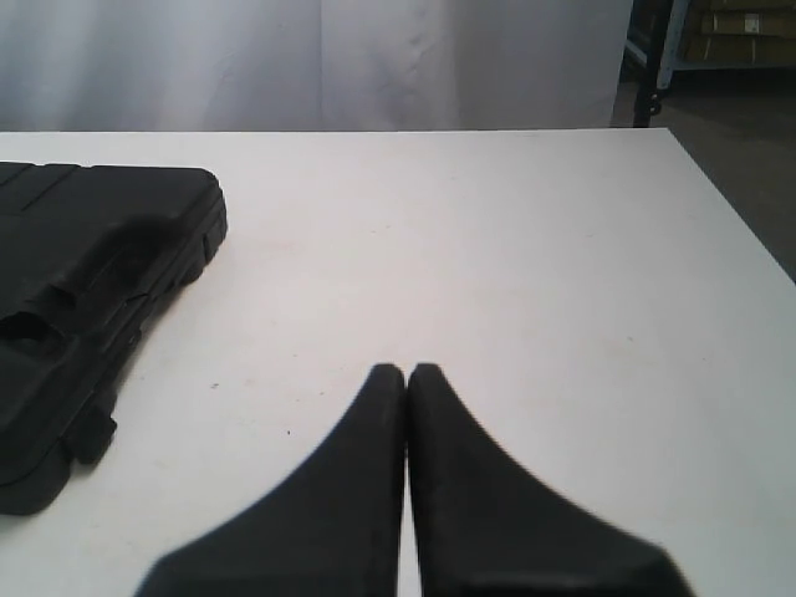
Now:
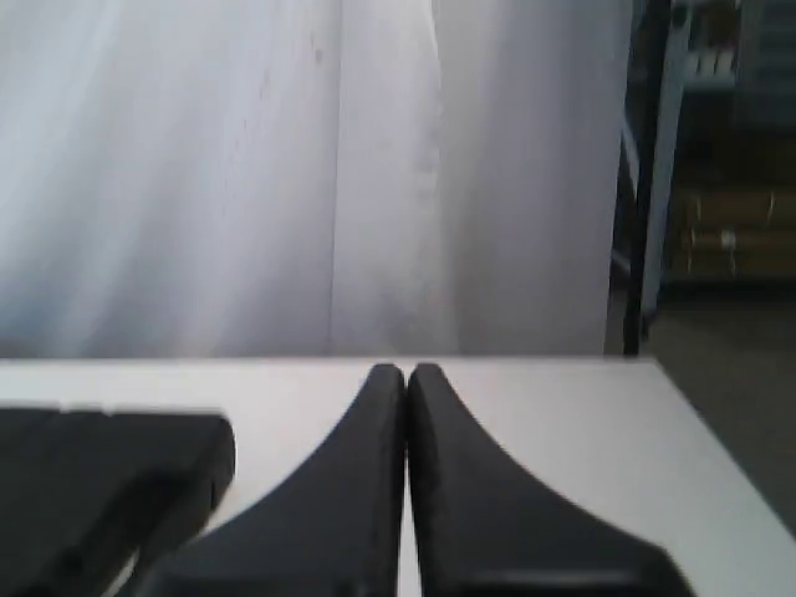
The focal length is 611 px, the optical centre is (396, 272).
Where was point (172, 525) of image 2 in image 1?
[164, 270]
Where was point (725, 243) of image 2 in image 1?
[748, 26]
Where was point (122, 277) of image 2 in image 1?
[89, 39]
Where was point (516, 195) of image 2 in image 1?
out of view
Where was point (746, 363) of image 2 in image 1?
[748, 156]
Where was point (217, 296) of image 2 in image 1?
[195, 62]
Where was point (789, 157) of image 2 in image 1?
out of view
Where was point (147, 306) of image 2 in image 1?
[121, 73]
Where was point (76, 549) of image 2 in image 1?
[65, 287]
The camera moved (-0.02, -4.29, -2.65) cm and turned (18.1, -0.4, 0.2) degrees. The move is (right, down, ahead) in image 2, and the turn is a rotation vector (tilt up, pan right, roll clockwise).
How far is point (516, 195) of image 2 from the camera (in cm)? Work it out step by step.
Same point in image 1: out of view, so can't triangulate
Estimated depth ≈ 89.2 cm
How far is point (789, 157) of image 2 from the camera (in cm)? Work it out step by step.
Same point in image 1: out of view, so can't triangulate
Estimated depth ≈ 278.5 cm
